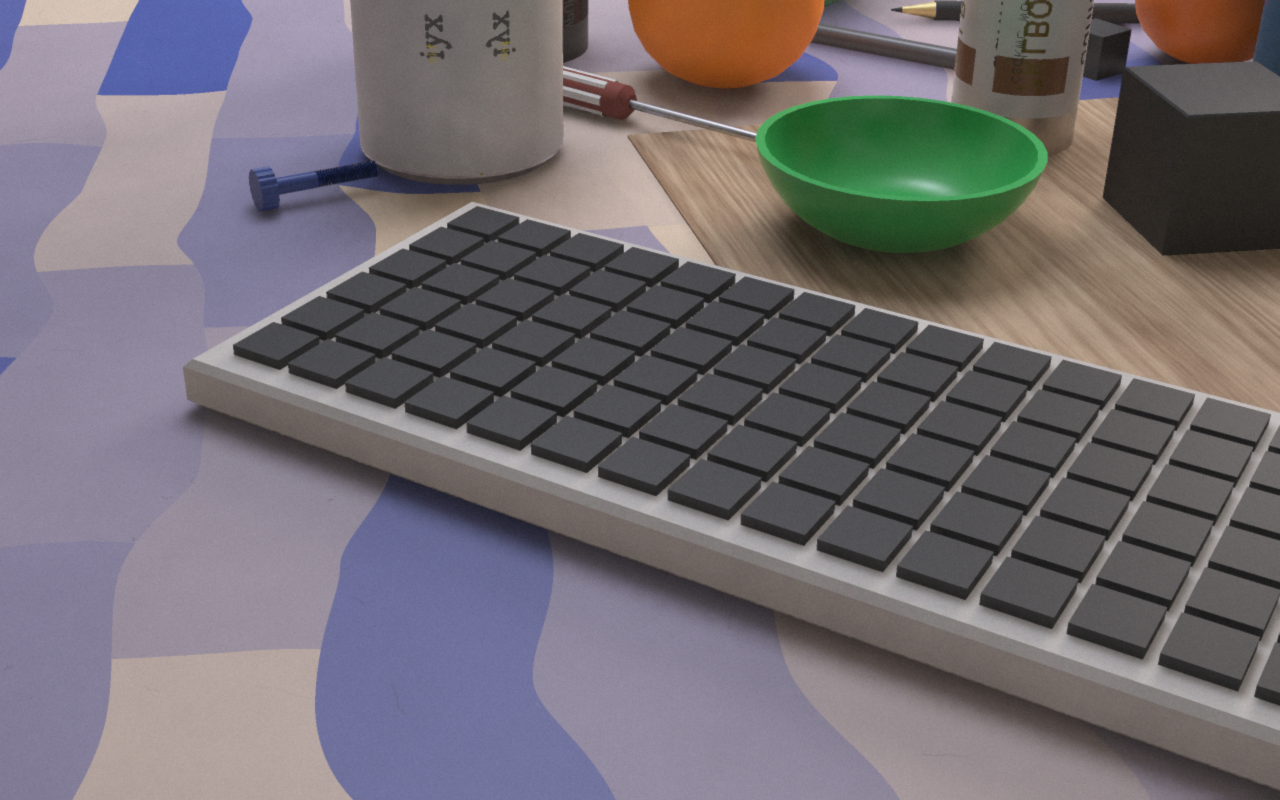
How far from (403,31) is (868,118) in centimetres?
16.3

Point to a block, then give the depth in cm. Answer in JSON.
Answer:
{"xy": [1106, 50], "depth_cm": 69.3}

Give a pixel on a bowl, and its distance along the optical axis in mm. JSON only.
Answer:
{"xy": [899, 165], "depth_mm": 584}

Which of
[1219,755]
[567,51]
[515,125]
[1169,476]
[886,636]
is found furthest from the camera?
[567,51]

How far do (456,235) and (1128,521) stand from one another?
0.730 feet

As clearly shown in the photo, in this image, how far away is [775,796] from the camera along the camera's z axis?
1.067ft

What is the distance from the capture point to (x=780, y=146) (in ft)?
1.857

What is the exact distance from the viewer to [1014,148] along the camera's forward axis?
0.561 meters

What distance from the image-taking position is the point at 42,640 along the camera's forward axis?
0.364 metres

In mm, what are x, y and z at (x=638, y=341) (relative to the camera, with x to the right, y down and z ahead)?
(0, -16, 450)

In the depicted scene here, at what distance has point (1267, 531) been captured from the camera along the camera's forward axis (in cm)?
37.7

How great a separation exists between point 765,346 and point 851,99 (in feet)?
0.544

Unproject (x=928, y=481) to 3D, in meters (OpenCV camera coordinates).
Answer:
(0.068, 0.019, 0.395)

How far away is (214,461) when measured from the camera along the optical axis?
428mm

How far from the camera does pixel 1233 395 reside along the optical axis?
46.5 centimetres

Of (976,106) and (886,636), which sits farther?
(976,106)

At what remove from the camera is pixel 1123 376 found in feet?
1.457

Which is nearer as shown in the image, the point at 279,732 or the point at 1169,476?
the point at 279,732
